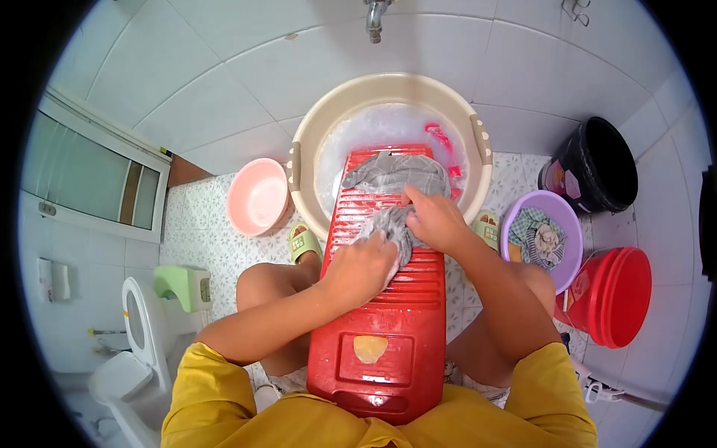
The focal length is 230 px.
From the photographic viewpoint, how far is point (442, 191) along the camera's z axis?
427mm

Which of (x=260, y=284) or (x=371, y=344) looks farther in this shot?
(x=260, y=284)

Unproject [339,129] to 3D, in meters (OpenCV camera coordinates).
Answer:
(-0.075, -0.239, 0.539)

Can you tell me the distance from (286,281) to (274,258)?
541 mm

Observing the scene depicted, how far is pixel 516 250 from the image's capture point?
0.729 metres

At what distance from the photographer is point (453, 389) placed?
30.0cm

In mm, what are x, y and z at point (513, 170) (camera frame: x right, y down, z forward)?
(607, -228, 811)

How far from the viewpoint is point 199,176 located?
1.066 metres

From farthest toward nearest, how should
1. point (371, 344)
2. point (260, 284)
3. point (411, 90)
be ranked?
point (411, 90) → point (260, 284) → point (371, 344)

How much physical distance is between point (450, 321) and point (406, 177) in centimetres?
57.5

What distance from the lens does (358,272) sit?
27.6cm

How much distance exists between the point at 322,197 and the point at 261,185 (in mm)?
535

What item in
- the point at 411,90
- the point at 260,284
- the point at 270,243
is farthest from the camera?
the point at 270,243

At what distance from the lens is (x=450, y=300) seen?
74.2 cm

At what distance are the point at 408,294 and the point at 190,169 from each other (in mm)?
1456

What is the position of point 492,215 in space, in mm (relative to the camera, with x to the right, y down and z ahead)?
(462, -34, 775)

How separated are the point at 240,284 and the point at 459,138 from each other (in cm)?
56.4

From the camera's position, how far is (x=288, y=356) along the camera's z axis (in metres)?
0.388

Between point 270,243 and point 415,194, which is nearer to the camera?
point 415,194

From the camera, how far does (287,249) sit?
0.896m

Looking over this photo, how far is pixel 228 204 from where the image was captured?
34.77 inches

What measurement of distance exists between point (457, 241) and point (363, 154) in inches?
12.50

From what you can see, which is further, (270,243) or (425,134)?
(270,243)
